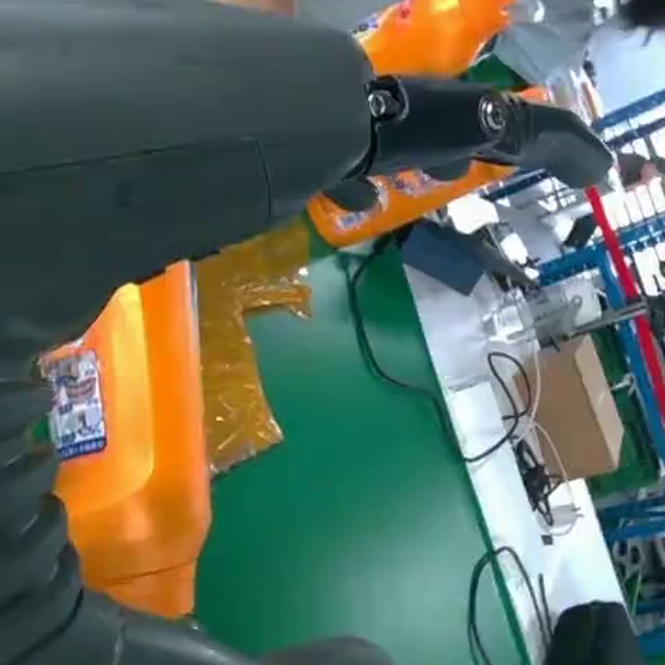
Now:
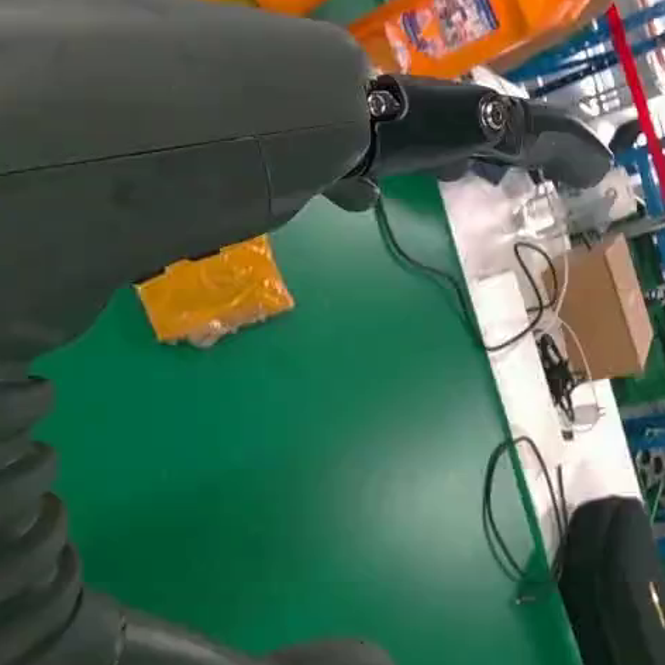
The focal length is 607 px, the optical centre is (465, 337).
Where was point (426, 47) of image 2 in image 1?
[405, 188]
